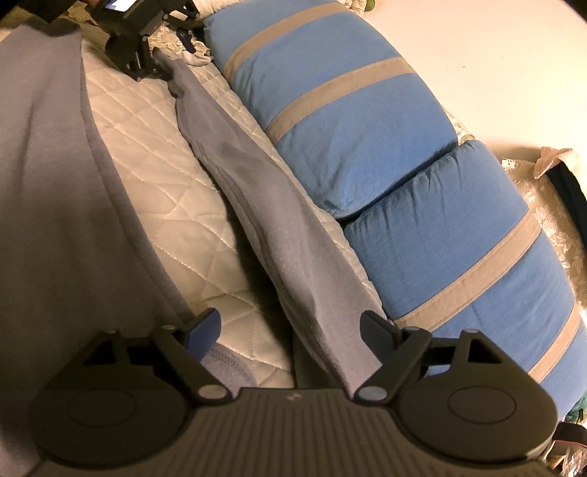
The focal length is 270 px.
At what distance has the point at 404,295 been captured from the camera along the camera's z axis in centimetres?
37.6

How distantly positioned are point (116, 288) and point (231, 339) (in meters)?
0.082

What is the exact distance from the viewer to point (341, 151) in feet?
1.351

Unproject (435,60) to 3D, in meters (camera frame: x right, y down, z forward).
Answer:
(0.464, -0.612, 0.634)

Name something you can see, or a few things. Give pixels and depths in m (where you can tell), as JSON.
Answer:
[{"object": "pale wall", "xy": [495, 55]}, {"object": "quilted cream bedspread", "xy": [147, 154], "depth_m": 0.196}]

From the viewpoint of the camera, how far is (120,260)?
0.413ft

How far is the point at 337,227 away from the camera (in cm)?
42.9

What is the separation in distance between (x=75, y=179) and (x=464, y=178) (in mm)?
480

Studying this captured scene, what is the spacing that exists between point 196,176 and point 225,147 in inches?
3.13

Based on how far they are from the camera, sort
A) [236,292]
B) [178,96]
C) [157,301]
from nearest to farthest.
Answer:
[157,301]
[236,292]
[178,96]

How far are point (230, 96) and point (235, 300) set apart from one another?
1.448ft

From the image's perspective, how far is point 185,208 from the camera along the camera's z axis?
196 millimetres

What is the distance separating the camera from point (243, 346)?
17.3 centimetres

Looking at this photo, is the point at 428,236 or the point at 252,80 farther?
the point at 252,80

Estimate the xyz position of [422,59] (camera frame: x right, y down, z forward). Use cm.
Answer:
(42.5, -62.1, 65.7)

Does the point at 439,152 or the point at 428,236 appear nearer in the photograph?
the point at 428,236

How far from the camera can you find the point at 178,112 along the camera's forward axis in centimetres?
27.8

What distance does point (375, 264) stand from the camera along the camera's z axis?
39.9 cm
